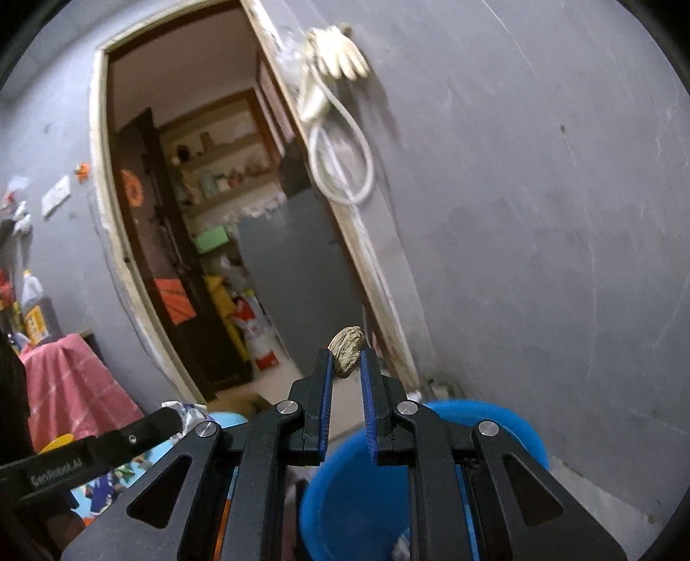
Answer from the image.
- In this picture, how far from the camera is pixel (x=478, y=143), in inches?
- Depth: 14.2in.
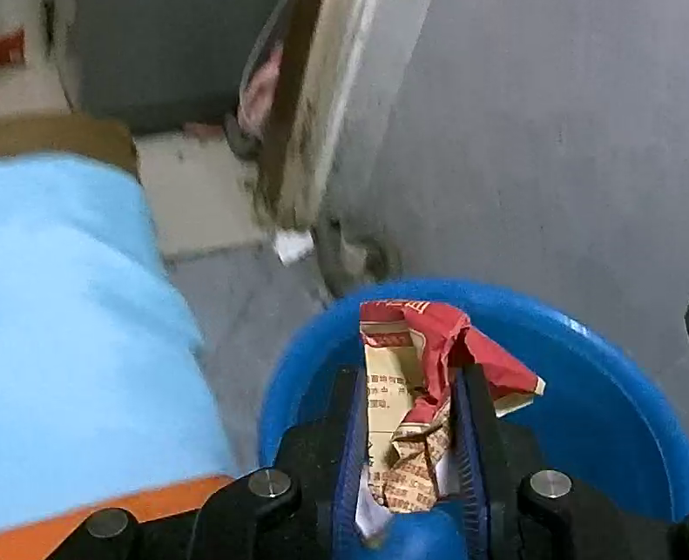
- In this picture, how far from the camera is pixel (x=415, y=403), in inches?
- Depth: 4.6in.
